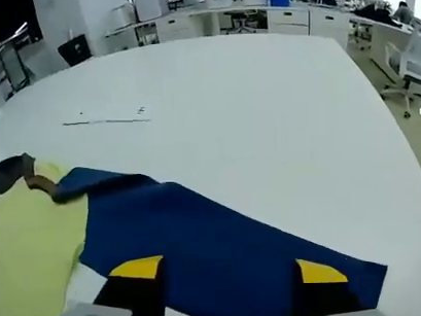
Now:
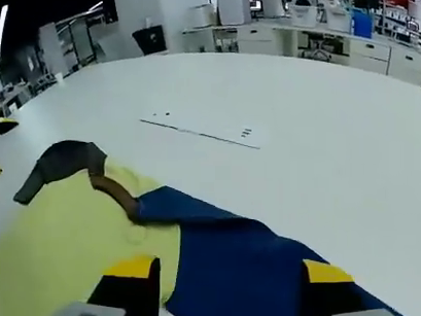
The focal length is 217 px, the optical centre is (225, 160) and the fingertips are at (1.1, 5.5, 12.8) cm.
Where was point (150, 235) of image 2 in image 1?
[71, 209]
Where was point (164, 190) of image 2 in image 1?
[77, 171]
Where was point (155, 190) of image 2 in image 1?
[70, 173]
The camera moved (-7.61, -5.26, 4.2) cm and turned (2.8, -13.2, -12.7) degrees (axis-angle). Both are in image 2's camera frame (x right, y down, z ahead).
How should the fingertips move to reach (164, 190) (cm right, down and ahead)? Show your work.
Match in image 1: (77, 171)
Lens distortion: too large to triangulate
Depth by eye: about 28.1 cm
Right of the camera: about -8.2 cm
Down from the camera: about 4.1 cm
From the fingertips = (right, down, depth) - fingertips = (-8.2, 4.1, 28.1) - (1.1, 5.5, 12.8) = (-9.3, -1.4, 15.3) cm
Between the fingers? no
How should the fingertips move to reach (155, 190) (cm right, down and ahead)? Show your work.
Match in image 1: (70, 173)
Lens distortion: too large to triangulate
Depth by eye: about 28.2 cm
Right of the camera: about -9.4 cm
Down from the camera: about 4.1 cm
From the fingertips = (right, down, depth) - fingertips = (-9.4, 4.1, 28.2) - (1.1, 5.5, 12.8) = (-10.5, -1.4, 15.4) cm
Between the fingers? no
